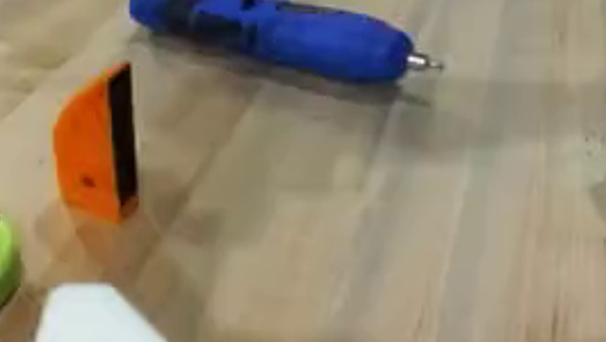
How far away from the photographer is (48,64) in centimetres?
56.9

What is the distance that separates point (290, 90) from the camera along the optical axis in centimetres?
56.5

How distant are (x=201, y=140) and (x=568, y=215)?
8.61 inches

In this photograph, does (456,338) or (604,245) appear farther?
(604,245)

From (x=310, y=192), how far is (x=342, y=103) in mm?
100

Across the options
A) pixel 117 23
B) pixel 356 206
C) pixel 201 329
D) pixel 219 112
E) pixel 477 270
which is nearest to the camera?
pixel 201 329

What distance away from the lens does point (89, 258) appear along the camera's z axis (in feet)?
1.354

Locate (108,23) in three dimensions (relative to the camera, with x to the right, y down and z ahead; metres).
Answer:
(-0.148, -0.111, 0.626)

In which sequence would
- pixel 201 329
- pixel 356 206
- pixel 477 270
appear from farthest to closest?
pixel 356 206 → pixel 477 270 → pixel 201 329

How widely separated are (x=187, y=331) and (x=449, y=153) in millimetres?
213

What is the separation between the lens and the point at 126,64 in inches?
15.80

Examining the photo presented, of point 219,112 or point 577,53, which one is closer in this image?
point 219,112

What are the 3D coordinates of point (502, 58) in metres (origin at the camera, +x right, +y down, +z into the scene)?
(0.146, -0.083, 0.622)

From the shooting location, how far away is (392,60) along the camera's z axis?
21.50 inches

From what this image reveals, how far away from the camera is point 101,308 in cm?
14.6

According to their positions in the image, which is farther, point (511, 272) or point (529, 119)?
point (529, 119)

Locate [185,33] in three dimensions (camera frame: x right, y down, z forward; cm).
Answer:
(-8.5, -9.9, 59.5)

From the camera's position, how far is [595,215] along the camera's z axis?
0.473 metres

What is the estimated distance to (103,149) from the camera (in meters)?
0.412

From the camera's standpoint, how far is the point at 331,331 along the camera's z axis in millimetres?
386

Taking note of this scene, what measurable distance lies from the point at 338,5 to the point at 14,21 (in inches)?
9.97

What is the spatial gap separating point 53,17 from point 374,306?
36.7 centimetres

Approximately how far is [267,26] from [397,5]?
0.163 meters
